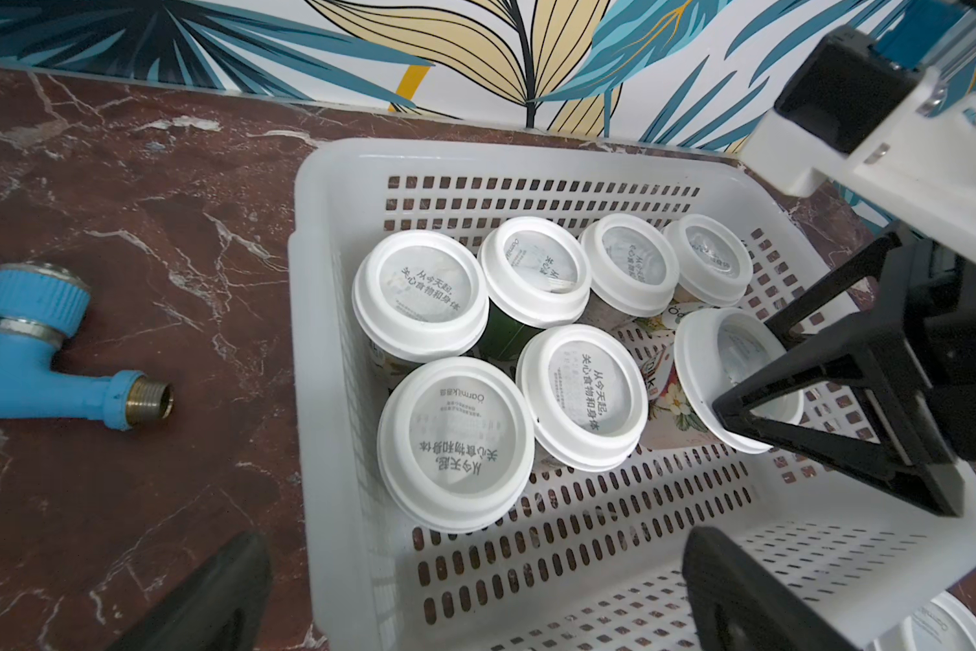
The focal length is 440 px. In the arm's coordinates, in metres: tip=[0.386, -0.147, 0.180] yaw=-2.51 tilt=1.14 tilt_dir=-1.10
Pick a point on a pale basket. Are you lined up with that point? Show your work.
Pale basket: at (319, 317)
Spot straight below the gripper: (371, 603)
Offset right in the image ≈ -0.046 m
Offset up in the image ≈ 0.084 m
Image right, in the arm's axes = (cos(yaw), sin(yaw)) = (cos(-2.51), sin(-2.51)) = (-0.807, -0.590)
Image up, in the arm's axes = (-sin(yaw), cos(yaw)) = (0.590, -0.807)
Move = offset right × image right + offset up × image up = -0.046 × (-0.807, -0.590) + 0.084 × (0.590, -0.807) = (0.087, -0.041) m
Target = tip + move = (0.386, -0.147) + (0.087, -0.041) = (0.473, -0.188) m
Distance to move = √(0.087² + (-0.041)²) = 0.096 m
Lined up (within 0.02 m)? 0.096 ≥ 0.02, so no
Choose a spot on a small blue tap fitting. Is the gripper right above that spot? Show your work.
Small blue tap fitting: at (15, 363)
Spot straight below the gripper: (371, 603)
Offset right in the image ≈ -0.182 m
Offset up in the image ≈ 0.085 m
Image right, in the arm's axes = (cos(yaw), sin(yaw)) = (cos(-2.51), sin(-2.51)) = (-0.807, -0.590)
Image up, in the arm's axes = (-sin(yaw), cos(yaw)) = (0.590, -0.807)
Move = offset right × image right + offset up × image up = -0.182 × (-0.807, -0.590) + 0.085 × (0.590, -0.807) = (0.197, 0.039) m
Target = tip + move = (0.386, -0.147) + (0.197, 0.039) = (0.583, -0.108) m
Distance to move = √(0.197² + 0.039²) = 0.201 m
Lined up (within 0.02 m)? 0.201 ≥ 0.02, so no
